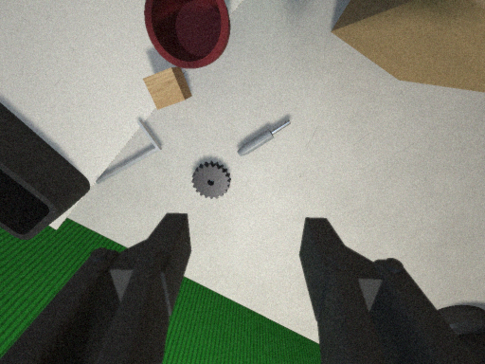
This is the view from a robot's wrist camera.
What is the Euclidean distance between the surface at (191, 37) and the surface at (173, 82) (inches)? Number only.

1.3

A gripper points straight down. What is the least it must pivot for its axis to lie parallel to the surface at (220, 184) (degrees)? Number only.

90

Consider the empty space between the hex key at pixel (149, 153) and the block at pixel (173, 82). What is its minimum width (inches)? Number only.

1.0

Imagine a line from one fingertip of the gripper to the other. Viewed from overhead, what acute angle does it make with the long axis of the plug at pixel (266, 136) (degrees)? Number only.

35

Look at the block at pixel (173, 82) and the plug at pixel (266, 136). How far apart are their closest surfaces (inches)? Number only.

2.3

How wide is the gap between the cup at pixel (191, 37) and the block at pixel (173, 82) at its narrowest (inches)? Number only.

0.3

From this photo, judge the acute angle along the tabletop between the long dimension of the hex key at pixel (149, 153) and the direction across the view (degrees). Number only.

29

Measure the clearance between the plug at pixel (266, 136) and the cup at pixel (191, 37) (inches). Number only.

2.6

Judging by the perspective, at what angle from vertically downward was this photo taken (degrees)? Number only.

27

